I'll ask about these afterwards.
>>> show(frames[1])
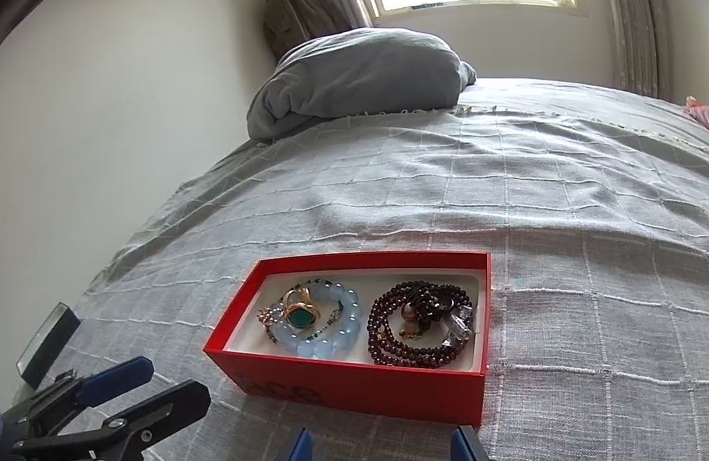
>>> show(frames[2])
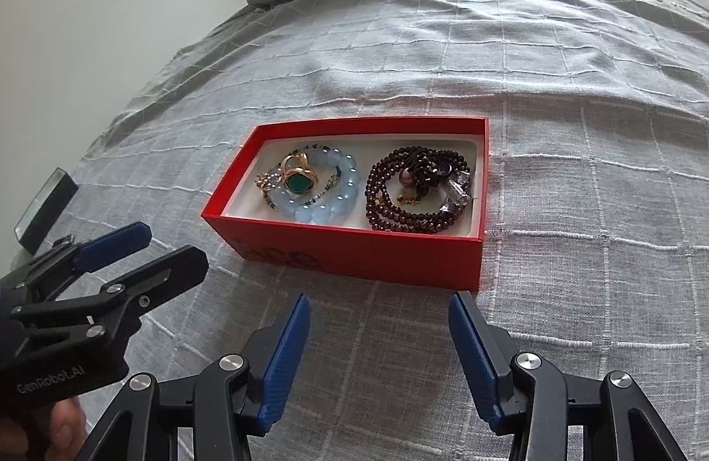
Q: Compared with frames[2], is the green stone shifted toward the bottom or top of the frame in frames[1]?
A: Bottom.
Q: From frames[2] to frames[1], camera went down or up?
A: Up.
